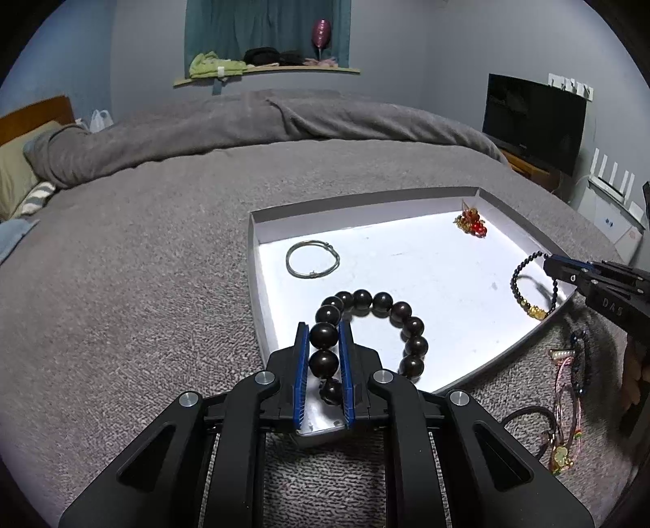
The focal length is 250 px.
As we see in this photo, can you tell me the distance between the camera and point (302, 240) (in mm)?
239

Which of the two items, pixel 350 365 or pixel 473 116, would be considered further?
pixel 473 116

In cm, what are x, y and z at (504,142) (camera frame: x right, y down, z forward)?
(110.2, -77.6, 110.2)

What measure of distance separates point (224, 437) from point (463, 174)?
0.555 metres

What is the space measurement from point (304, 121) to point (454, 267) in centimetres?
57.1

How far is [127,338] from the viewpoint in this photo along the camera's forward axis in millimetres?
145

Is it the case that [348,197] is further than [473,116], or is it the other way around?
[473,116]

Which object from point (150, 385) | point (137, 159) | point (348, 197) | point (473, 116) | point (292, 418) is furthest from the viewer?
point (473, 116)

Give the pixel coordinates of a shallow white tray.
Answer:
(254, 260)

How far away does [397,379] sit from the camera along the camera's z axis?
2.94 inches

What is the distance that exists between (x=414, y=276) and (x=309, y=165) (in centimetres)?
32.0

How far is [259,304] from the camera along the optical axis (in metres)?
0.146

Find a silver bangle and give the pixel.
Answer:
(312, 260)

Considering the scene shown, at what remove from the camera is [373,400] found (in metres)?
0.069

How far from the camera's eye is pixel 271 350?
0.133 meters

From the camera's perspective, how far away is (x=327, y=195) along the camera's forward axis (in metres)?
0.322

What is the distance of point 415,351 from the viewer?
13.6cm

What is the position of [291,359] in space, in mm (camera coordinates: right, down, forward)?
(-13, 35, 90)

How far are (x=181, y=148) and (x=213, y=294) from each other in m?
0.598

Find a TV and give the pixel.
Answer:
(532,118)
